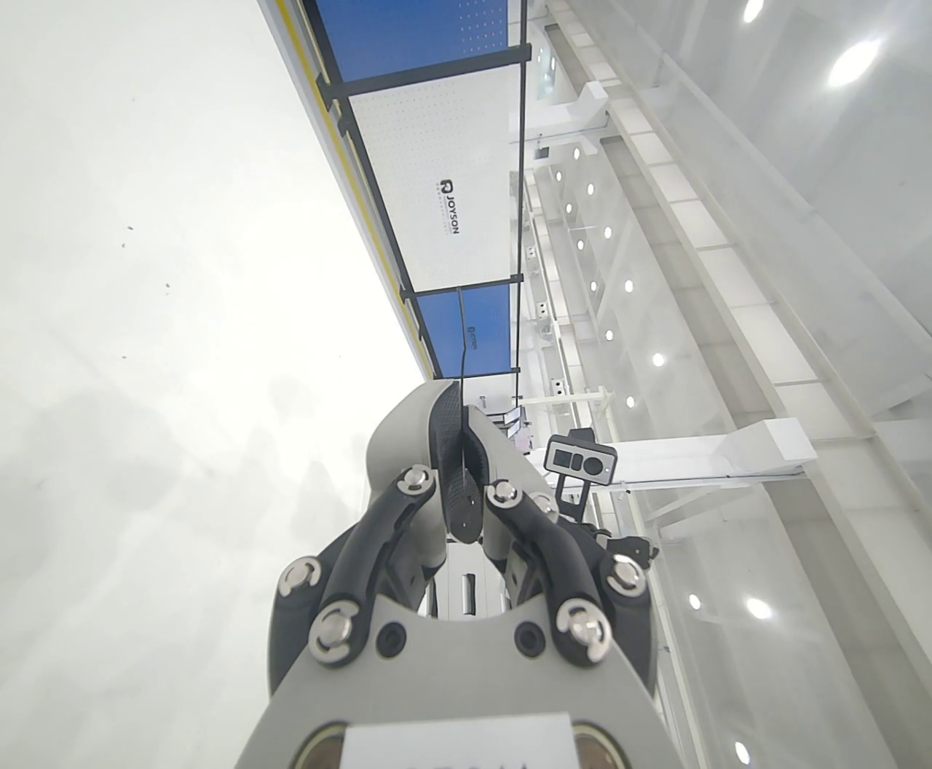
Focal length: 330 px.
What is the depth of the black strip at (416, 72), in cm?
161.6
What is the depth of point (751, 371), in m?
3.764
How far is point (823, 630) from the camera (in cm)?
269.4
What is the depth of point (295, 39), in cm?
144.3
